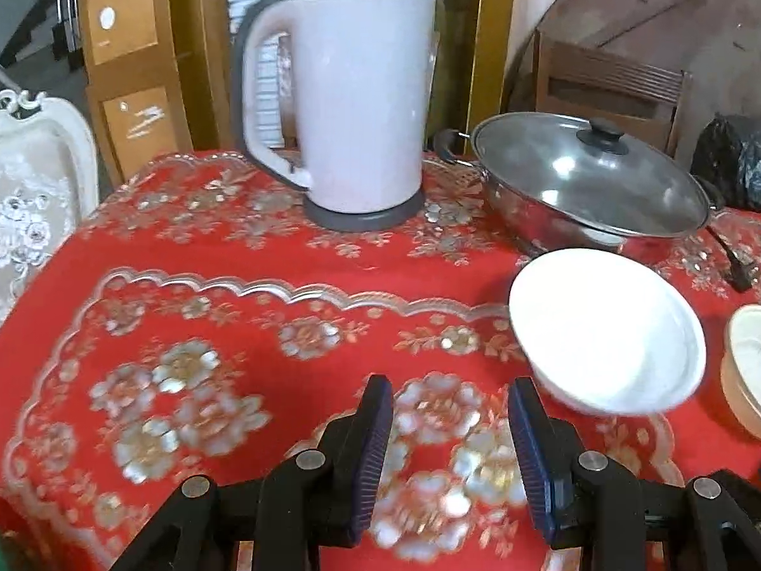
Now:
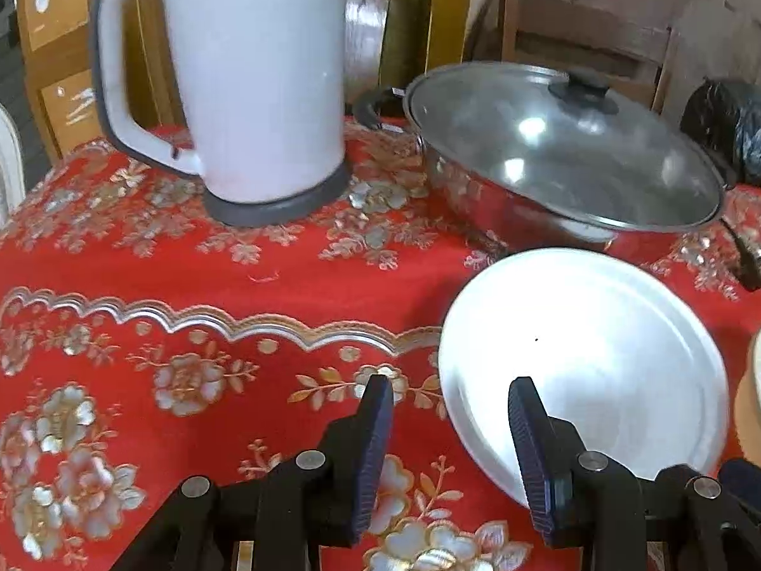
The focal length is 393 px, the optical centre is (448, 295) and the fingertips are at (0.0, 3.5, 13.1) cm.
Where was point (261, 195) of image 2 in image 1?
[360, 208]
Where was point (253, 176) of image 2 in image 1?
[354, 193]
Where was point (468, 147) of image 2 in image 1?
[518, 178]
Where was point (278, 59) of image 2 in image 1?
[383, 107]
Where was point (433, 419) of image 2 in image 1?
[498, 362]
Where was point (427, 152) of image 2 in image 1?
[488, 181]
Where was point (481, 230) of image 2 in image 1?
[528, 240]
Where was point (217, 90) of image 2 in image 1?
[334, 125]
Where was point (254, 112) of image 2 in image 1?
[361, 145]
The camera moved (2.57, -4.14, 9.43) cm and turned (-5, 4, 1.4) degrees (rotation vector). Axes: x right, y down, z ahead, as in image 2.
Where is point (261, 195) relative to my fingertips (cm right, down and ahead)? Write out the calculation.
Same point in image 1: (360, 208)
Lens distortion: too large to triangulate
Depth by eye: about 26.6 cm
Right of the camera: about -14.0 cm
Down from the camera: about -7.5 cm
From the fingertips = (right, down, depth) - fingertips = (-14.0, -7.5, 26.6) - (0.0, 3.5, 13.1) = (-14.0, -11.0, 13.5) cm
If I closed now, would that point be between the fingertips? no
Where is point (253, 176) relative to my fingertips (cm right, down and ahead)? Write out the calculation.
Same point in image 1: (354, 193)
Lens distortion: too large to triangulate
Depth by eye: about 25.4 cm
Right of the camera: about -14.3 cm
Down from the camera: about -8.7 cm
From the fingertips = (right, down, depth) - fingertips = (-14.3, -8.7, 25.4) - (0.0, 3.5, 13.1) = (-14.3, -12.2, 12.3) cm
If I closed now, would that point be between the fingertips? no
